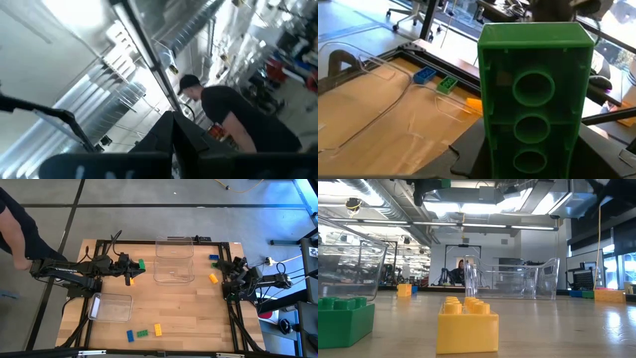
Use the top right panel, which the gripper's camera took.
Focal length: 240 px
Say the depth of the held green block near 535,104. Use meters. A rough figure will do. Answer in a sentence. From the lens, the held green block near 535,104 is about 0.07 meters away.
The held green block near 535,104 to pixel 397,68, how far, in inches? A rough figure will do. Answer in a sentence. The straight-line distance between the held green block near 535,104 and pixel 397,68 is 26 inches.
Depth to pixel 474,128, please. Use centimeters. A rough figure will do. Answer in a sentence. Looking through the camera, pixel 474,128 is about 9 centimeters away.
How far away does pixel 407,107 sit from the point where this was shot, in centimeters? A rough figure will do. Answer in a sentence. The z-distance from the camera to pixel 407,107 is 57 centimeters.
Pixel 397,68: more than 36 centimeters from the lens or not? yes
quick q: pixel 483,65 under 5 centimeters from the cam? no
